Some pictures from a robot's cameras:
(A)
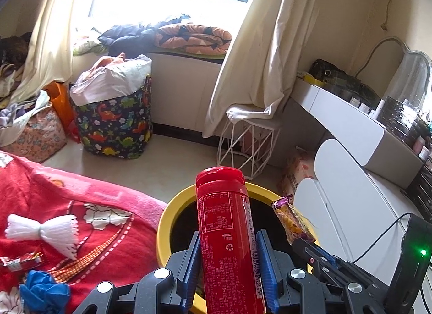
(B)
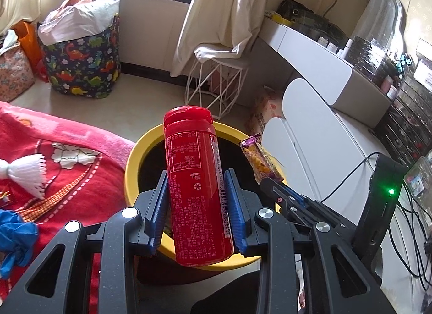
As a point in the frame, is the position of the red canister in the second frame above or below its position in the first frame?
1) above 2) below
1
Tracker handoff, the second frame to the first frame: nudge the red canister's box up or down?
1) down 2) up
1
